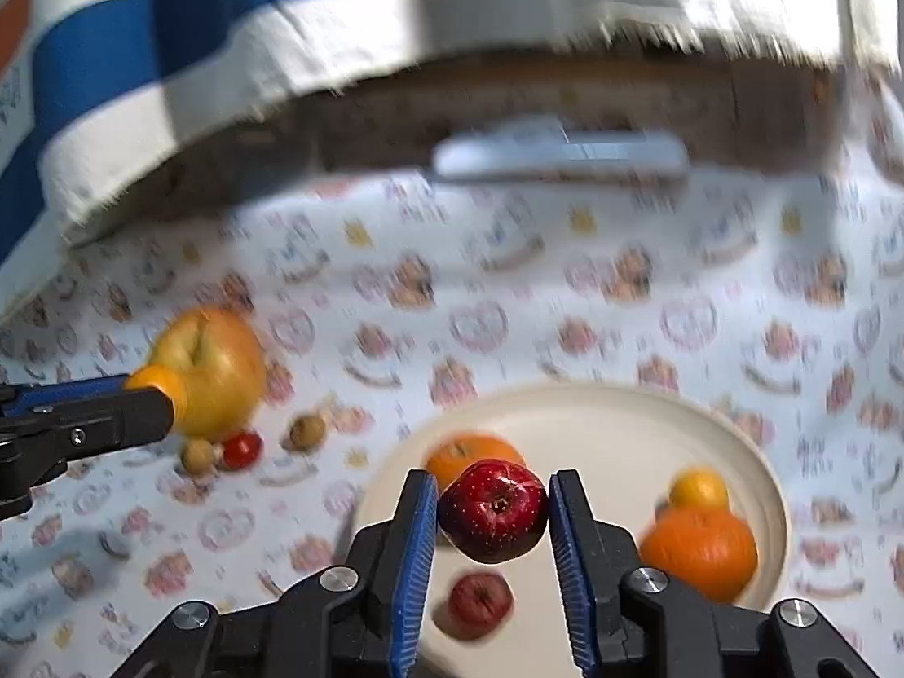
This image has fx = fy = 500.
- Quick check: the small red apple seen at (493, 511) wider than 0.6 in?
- Yes.
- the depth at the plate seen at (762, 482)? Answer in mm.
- Approximately 210 mm.
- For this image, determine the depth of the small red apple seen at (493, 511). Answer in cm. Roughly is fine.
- It's roughly 11 cm from the lens.
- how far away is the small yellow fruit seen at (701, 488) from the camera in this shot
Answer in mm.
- The small yellow fruit seen at (701, 488) sits about 206 mm away.
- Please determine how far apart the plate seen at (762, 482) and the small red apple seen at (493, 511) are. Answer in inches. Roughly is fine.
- The distance is about 6 in.
